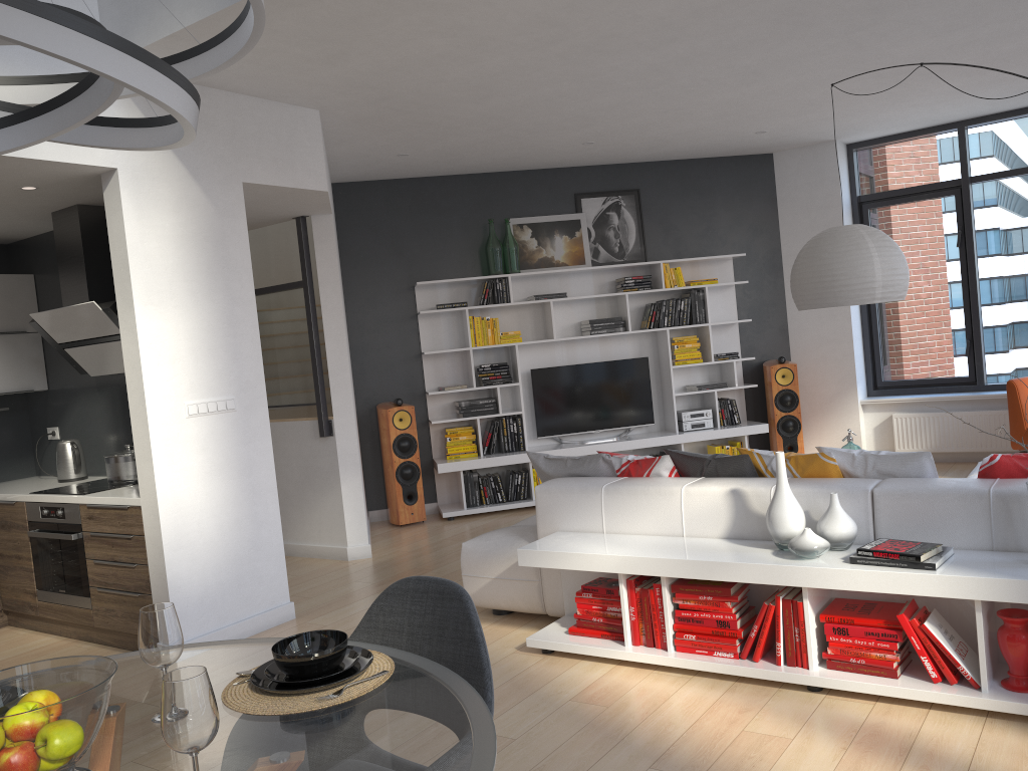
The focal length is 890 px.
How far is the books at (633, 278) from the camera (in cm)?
809.2
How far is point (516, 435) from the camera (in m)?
7.916
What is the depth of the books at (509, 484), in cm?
785.1
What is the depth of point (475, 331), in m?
7.825
